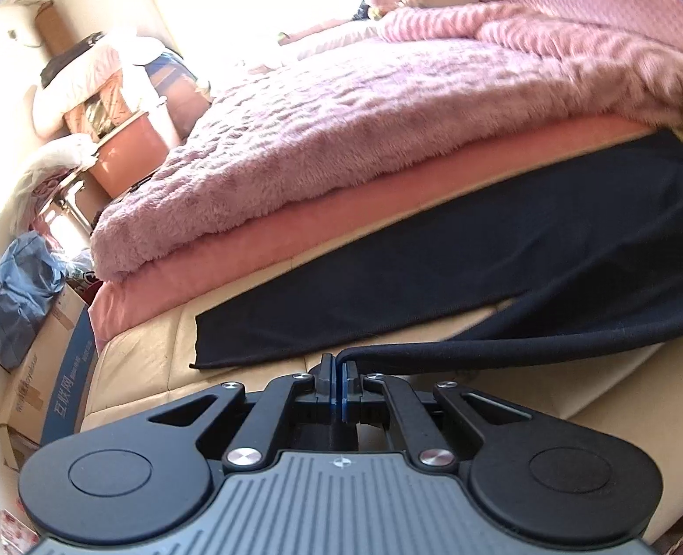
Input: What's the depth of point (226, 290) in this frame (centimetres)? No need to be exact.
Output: 46 centimetres
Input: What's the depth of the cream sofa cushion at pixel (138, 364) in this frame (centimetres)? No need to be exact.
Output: 41 centimetres
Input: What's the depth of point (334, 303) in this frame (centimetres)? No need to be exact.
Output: 36 centimetres
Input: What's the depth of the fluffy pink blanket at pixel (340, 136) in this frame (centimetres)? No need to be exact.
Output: 45 centimetres
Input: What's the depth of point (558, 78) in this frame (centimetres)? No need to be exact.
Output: 44 centimetres
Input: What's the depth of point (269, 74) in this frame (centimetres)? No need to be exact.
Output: 164 centimetres
